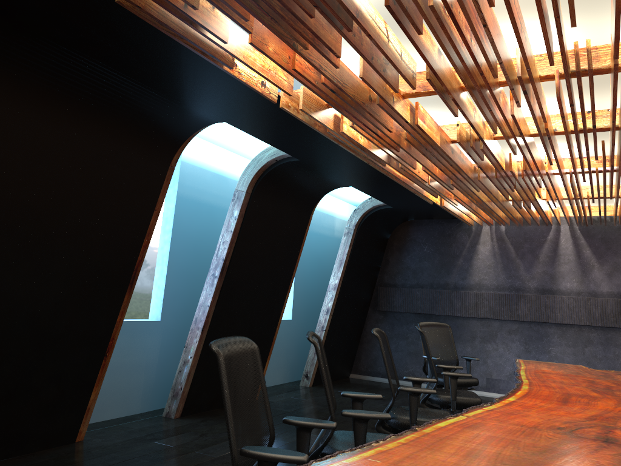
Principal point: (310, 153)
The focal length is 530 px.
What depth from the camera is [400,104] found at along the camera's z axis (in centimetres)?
430

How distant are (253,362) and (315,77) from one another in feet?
6.32

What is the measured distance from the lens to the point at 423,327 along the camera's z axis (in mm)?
7347

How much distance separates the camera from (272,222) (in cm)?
707

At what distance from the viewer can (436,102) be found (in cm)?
574

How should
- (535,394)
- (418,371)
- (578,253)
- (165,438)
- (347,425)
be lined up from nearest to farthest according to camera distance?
(535,394) → (165,438) → (347,425) → (578,253) → (418,371)

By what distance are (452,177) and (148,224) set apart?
346 centimetres

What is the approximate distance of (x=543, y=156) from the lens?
7.48m

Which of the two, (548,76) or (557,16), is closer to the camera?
(557,16)

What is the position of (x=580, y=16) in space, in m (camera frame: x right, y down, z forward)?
(1.98, -1.00, 3.90)

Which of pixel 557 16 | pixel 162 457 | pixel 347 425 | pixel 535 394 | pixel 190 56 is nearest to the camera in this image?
pixel 557 16

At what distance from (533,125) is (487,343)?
5.63 m

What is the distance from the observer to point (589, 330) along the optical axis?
867cm

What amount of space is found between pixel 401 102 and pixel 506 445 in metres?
2.54

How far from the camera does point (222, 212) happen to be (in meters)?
7.98

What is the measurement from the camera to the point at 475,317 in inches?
375

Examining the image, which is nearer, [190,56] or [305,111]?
[190,56]

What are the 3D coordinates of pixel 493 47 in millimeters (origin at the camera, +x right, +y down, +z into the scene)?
(1057, -613, 3075)

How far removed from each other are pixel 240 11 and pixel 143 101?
205cm

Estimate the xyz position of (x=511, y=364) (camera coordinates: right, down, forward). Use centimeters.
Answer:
(343, 360, 907)

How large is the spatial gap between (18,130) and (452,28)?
10.5ft

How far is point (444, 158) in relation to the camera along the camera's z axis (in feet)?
17.9

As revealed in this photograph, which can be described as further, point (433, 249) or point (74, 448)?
point (433, 249)
